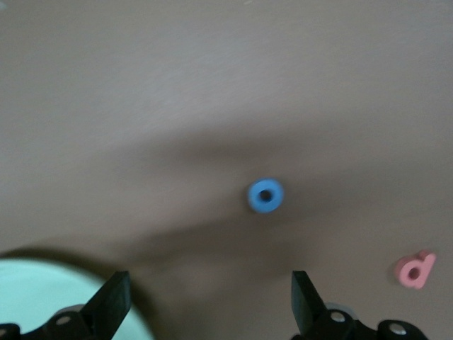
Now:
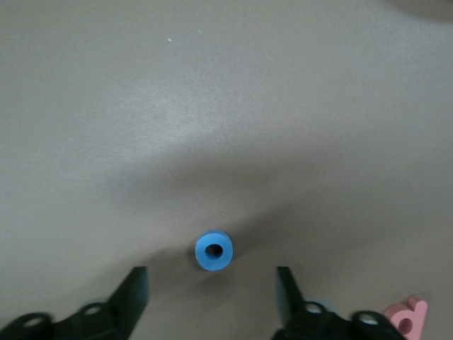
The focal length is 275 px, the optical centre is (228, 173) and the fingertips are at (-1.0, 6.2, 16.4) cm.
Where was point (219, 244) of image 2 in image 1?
[271, 190]
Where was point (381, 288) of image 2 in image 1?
[398, 242]
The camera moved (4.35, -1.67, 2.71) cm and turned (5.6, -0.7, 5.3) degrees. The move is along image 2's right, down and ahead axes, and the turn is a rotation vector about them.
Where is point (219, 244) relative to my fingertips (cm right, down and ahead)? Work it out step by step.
In image 1: (271, 190)
Lens distortion: small
Without the rotation = (271, 190) rotated by (-5.6, 0.7, -5.3) degrees = (278, 213)
Disparity in x = 278 - 219 = 59 px
Pixels from centre = 278 - 228 = 50 px
Depth = (focal length · move right - pixels from centre · move ahead) / disparity = (275 · 4.35 - 50 · 2.71) / 59 = (1196.25 - 135.5) / 59 = 1060.75 / 59 = 18.0 cm
Right of the camera = (x - centre x) · depth / focal length = (219 - 228) · 18.0 / 275 = -0.6 cm
Down from the camera = (y - centre y) · depth / focal length = (244 - 173) · 18.0 / 275 = 4.6 cm
Offset = (right, down, depth) - fingertips = (-0.6, 4.6, 18.0) - (-1.0, 6.2, 16.4) = (0.4, -1.6, 1.6) cm
Would closing now pinch that exact spot? no
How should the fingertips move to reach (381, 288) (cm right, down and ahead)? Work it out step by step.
In image 1: (398, 242)
Lens distortion: small
Without the rotation = (398, 242) rotated by (-5.6, 0.7, -5.3) degrees = (415, 255)
Disparity in x = 415 - 381 = 34 px
Pixels from centre = 415 - 228 = 187 px
Depth = (focal length · move right - pixels from centre · move ahead) / disparity = (275 · 4.35 - 187 · 2.71) / 34 = (1196.25 - 506.77) / 34 = 689.48 / 34 = 20.3 cm
Right of the camera ≈ 11.4 cm
Down from the camera ≈ 8.7 cm
Offset = (right, down, depth) - fingertips = (11.4, 8.7, 20.3) - (-1.0, 6.2, 16.4) = (12.4, 2.5, 3.9) cm
Would closing now pinch that exact spot? no
